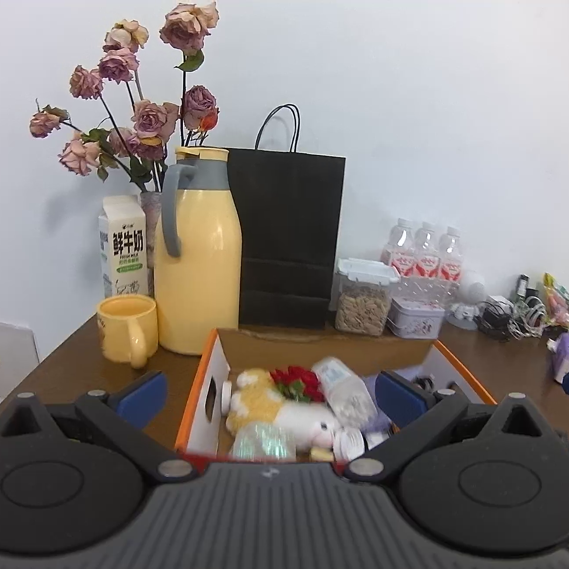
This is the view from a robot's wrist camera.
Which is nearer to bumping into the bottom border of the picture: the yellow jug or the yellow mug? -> the yellow mug
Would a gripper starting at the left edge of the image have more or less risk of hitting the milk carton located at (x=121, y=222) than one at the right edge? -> more
